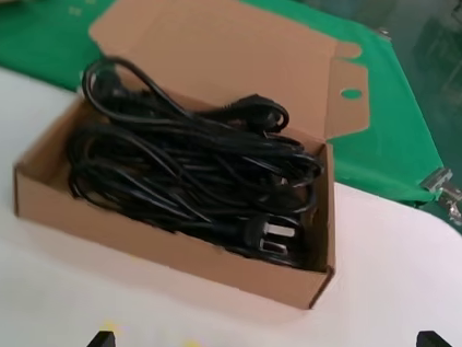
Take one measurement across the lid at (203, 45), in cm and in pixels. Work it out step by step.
Actual size: about 31.6 cm
Endpoints: (107, 11), (367, 105)
Size in the image = sqrt((367 - 107)^2 + (105 - 11)^2) = 276 px
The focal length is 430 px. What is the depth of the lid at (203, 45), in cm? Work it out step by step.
Depth = focal length * actual size / size in the image = 430 * 31.6 / 276 = 49.2 cm
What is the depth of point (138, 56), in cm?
46.2
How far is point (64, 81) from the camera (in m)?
0.473
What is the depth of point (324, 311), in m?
0.349
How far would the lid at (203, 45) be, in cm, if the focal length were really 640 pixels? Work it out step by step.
Depth = focal length * actual size / size in the image = 640 * 31.6 / 276 = 73.3 cm
